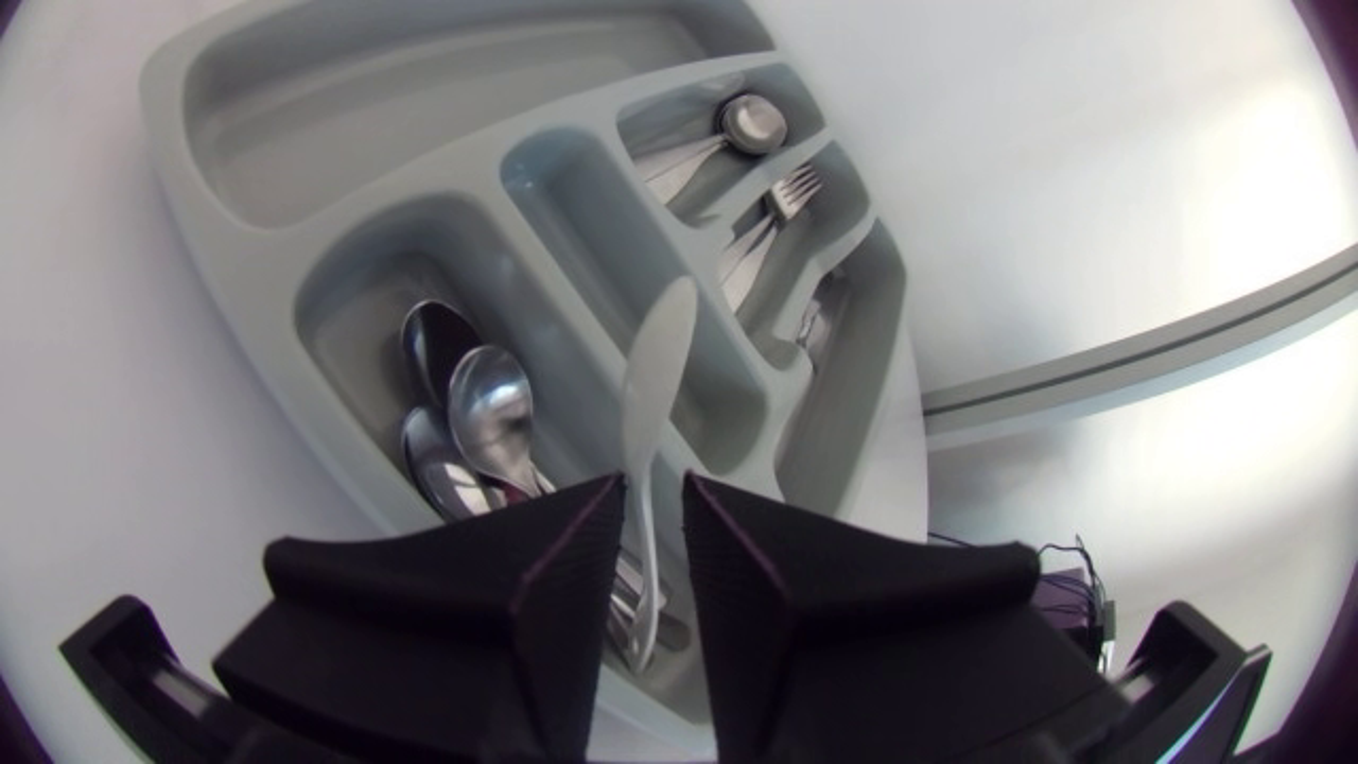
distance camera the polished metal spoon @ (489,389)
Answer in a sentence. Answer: Measured from the camera, the polished metal spoon @ (489,389) is 12.5 centimeters away.
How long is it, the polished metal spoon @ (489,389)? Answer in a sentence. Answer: The real-world length of the polished metal spoon @ (489,389) comes to approximately 3.6 centimeters.
